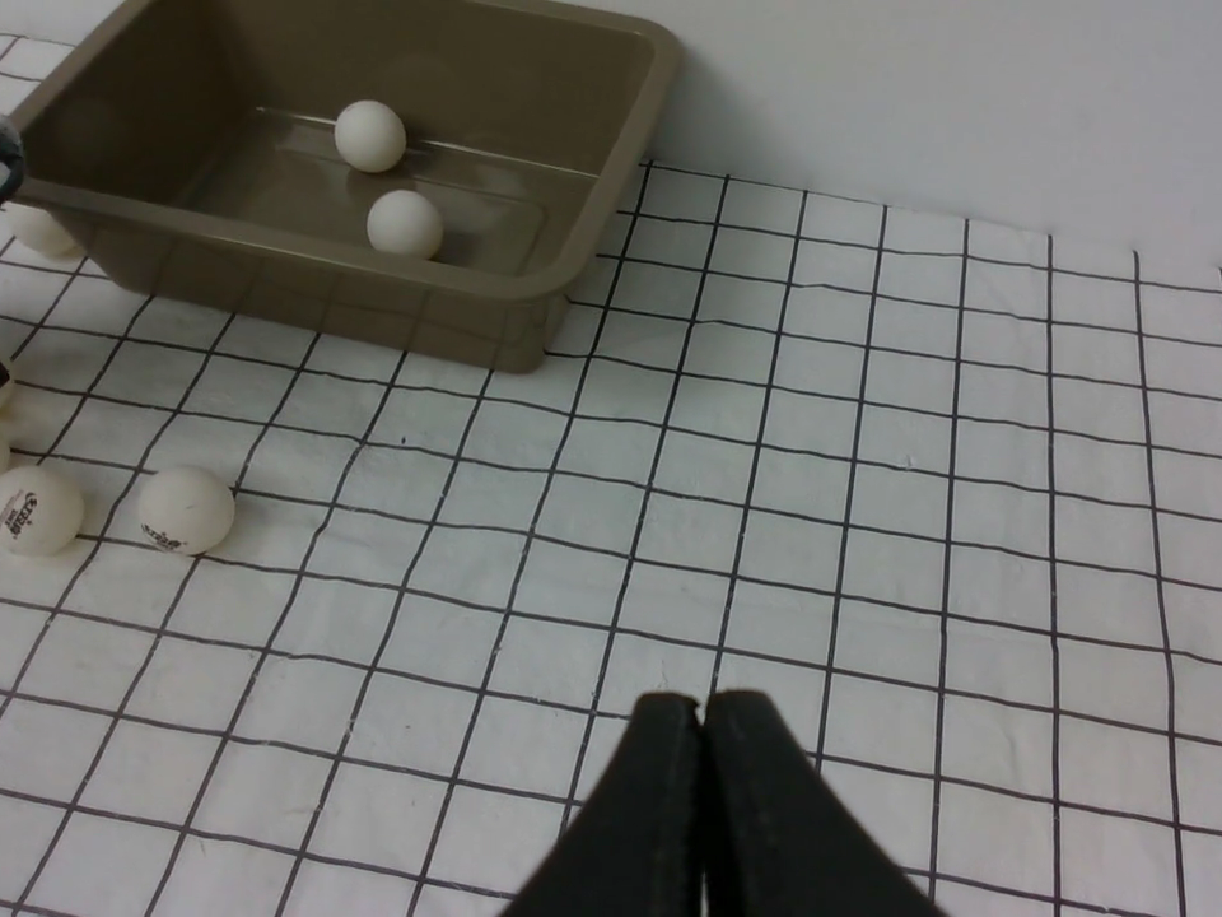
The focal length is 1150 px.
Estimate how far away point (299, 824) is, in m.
0.45
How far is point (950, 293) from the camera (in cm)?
64.4
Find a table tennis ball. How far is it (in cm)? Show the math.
Location: (368, 131)
Edges: (344, 110), (396, 162)
Span in pixels = √((396 − 344)² + (162 − 110)²) = 74 px
Real span ≈ 4.1 cm
Depth = focal length × real span ÷ span in pixels = 1150 × 4.1 ÷ 74 = 63.7 cm
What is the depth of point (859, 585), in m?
0.52
